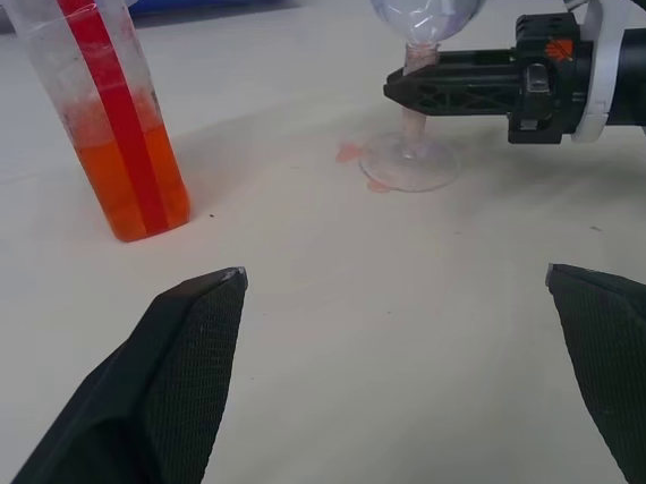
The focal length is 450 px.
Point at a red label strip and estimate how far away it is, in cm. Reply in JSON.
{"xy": [142, 183], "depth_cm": 21.8}
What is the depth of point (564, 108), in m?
0.223
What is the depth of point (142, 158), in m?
0.211
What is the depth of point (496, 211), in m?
0.263
